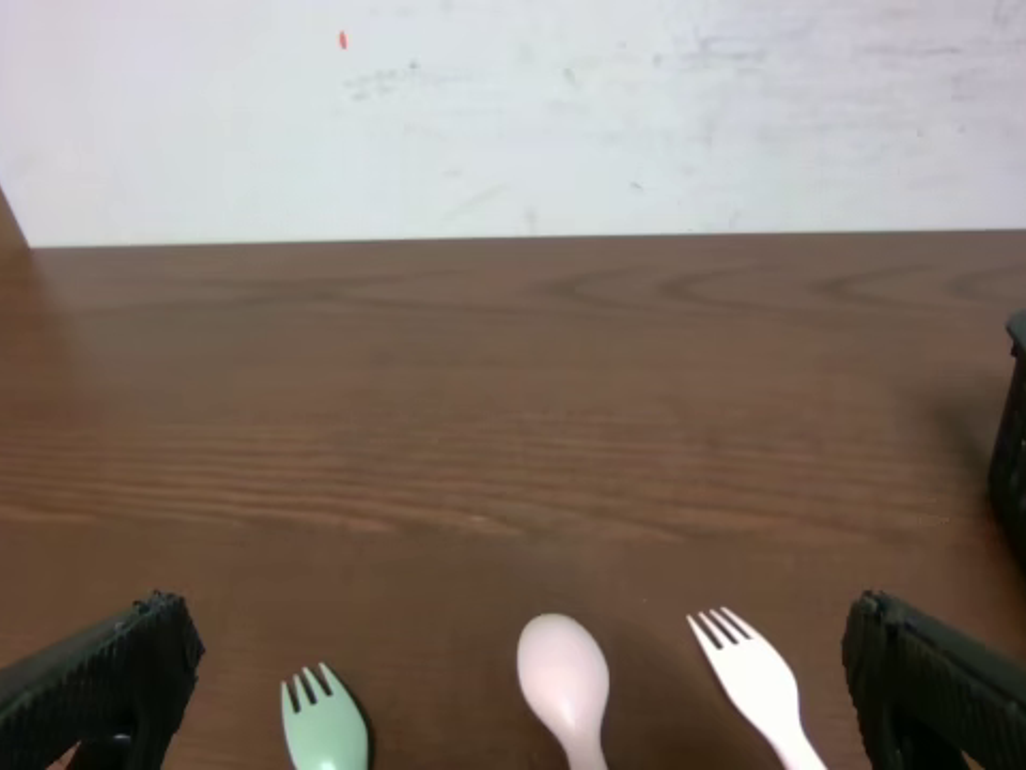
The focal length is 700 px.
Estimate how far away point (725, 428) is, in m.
0.383
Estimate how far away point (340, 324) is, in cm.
50.4
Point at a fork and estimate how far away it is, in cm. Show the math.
Location: (755, 676)
Edge pixels: (734, 704), (792, 673)
Size in the image = √((792 - 734)² + (704 - 673)²) = 66 px
Real size ≈ 2.5 cm
Distance = focal length × real size / size in the image = 700 × 2.5 / 66 = 26.5 cm
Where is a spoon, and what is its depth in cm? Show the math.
Location: (561, 661)
Edge pixels: (522, 691), (608, 691)
Size in the image = 608 - 522 = 86 px
Real size ≈ 3.1 cm
Distance = focal length × real size / size in the image = 700 × 3.1 / 86 = 25.2 cm
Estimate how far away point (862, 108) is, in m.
0.522
